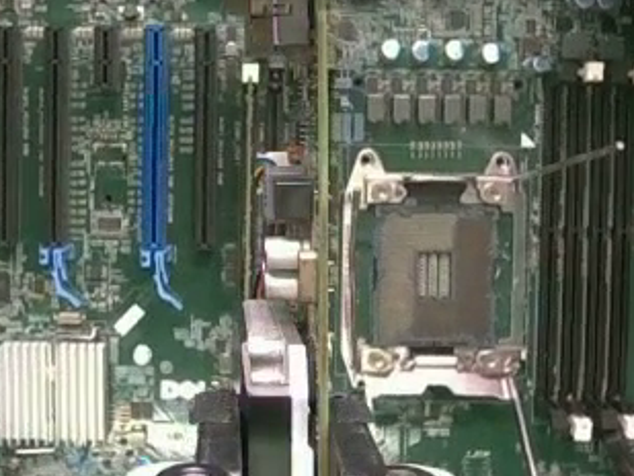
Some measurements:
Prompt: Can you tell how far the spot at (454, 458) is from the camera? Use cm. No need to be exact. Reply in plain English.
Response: From the viewpoint of this photo, the spot at (454, 458) is 35 cm away.

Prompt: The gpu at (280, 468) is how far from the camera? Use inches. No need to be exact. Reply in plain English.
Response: Along the camera's viewing axis, the gpu at (280, 468) is 5 in out.

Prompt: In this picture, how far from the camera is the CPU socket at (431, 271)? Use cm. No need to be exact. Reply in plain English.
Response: From where the picture was taken, the CPU socket at (431, 271) is about 34 cm away.

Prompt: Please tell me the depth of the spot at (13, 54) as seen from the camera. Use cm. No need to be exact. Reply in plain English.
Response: The spot at (13, 54) appears at a camera distance of 31 cm.

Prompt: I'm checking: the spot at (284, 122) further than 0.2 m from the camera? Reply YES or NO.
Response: YES

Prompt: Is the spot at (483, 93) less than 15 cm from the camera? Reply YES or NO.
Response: NO

